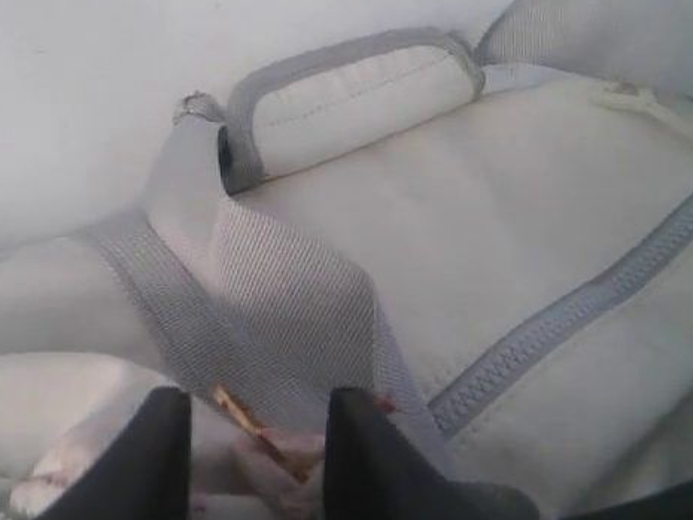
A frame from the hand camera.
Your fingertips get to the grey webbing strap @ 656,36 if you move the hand 0.14 m right, 0.05 m up and 0.17 m forward.
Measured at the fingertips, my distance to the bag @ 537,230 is 0.16 m.
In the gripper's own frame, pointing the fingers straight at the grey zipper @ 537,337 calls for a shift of 0.08 m right and 0.03 m down.
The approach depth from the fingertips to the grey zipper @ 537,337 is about 0.09 m.
